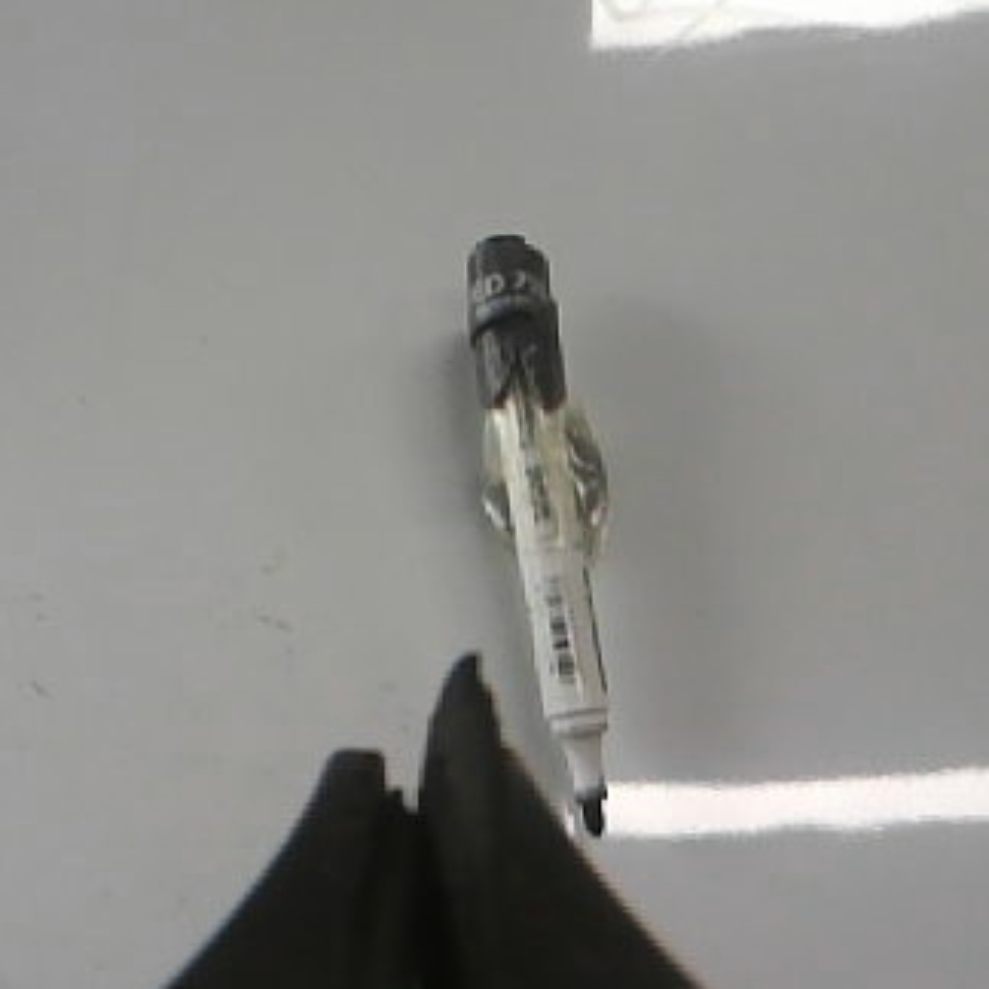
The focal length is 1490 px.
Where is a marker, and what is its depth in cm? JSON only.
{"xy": [544, 489], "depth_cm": 33.6}
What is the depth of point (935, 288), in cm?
36.8
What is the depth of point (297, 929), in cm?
9.2
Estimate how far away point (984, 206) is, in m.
0.373
